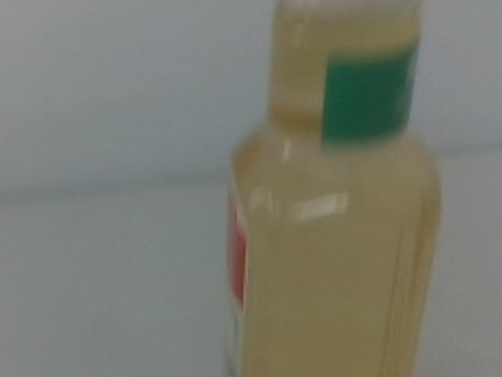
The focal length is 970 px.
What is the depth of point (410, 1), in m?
0.256
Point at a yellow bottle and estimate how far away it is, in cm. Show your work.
Position in the image: (330, 298)
Opposite edges: (228, 209), (439, 216)
Size in pixels = √((439 - 228)² + (216 - 209)²) = 211 px
Physical size ≈ 6.3 cm
Depth = focal length × physical size / size in pixels = 970 × 6.3 / 211 = 29.0 cm
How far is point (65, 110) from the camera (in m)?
0.505
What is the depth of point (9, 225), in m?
0.526
